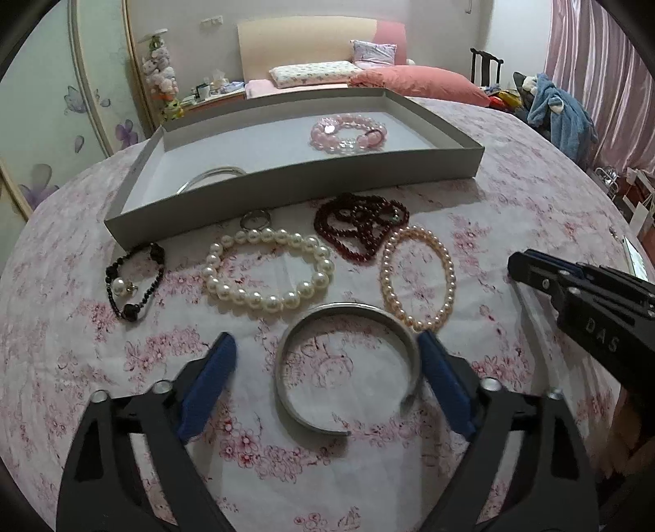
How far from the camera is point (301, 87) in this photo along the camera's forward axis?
1405 mm

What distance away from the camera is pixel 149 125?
1.510m

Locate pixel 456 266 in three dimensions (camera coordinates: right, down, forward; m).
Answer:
(0.083, 0.000, 0.148)

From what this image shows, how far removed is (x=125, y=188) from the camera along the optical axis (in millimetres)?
164

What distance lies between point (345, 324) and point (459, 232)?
11.0 centimetres

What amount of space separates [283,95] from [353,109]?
0.324 feet

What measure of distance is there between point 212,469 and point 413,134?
35.3 cm

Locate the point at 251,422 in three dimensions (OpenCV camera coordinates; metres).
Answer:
(-0.034, 0.071, 0.095)

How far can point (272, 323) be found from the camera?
0.127 meters

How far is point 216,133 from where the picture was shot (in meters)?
0.275

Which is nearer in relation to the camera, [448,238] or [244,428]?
[244,428]

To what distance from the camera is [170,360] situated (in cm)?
11.1

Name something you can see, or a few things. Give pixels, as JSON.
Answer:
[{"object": "silver ring", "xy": [256, 220]}, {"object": "thin silver bangle", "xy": [213, 176]}, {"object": "big white pearl bracelet", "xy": [268, 270]}, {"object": "peach pearl bracelet", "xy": [418, 278]}, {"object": "black bead bracelet", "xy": [133, 282]}, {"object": "silver cuff bangle", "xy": [348, 364]}]

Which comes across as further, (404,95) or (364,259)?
(404,95)

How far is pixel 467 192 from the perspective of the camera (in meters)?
0.197

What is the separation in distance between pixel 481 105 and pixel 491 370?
1559 mm

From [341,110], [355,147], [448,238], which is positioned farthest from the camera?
[341,110]

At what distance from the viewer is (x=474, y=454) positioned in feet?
0.136
